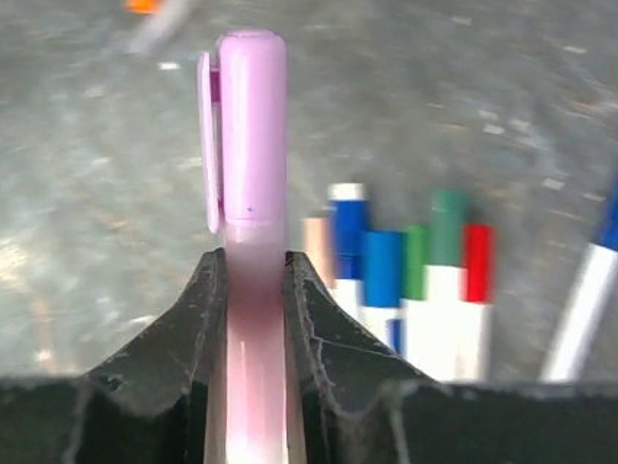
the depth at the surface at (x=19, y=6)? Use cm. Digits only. 31.9
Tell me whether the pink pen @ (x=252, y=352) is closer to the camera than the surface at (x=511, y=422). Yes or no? No
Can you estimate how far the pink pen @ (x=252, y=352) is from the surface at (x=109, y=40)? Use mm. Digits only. 226
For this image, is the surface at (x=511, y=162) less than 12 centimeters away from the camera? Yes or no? No
